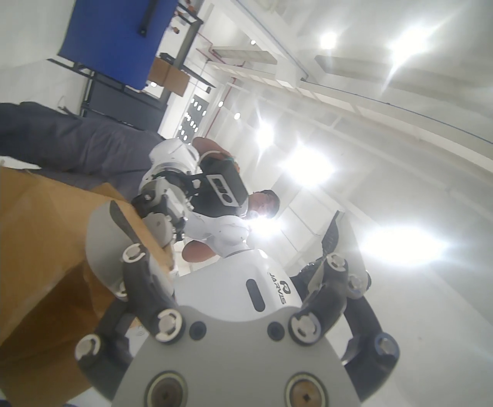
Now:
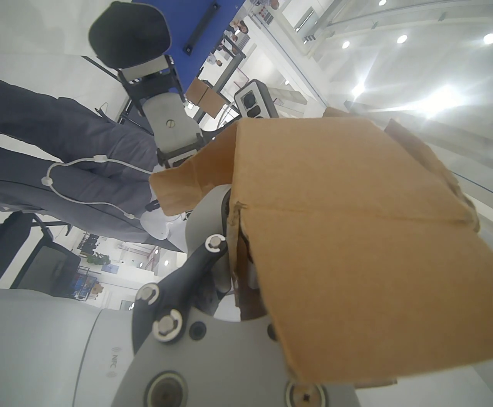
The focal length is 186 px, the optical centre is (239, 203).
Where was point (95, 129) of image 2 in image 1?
[64, 129]
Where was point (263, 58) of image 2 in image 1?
[224, 18]
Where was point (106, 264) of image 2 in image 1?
hidden
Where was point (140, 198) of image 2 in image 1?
[126, 189]
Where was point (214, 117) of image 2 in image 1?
[182, 95]
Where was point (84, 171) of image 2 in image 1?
[64, 173]
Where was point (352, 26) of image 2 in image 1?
out of view
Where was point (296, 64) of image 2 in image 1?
[260, 21]
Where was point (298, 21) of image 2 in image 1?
out of view
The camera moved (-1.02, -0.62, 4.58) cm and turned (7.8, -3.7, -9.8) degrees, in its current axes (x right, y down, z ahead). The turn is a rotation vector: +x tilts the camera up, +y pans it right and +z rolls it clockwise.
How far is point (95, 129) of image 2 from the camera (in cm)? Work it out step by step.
In image 1: (64, 129)
Lens distortion: too large to triangulate
Depth by eye ~ 64.0 cm
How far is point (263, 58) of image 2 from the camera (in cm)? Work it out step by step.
In image 1: (224, 18)
Lens distortion: too large to triangulate
Depth by eye ~ 522.8 cm
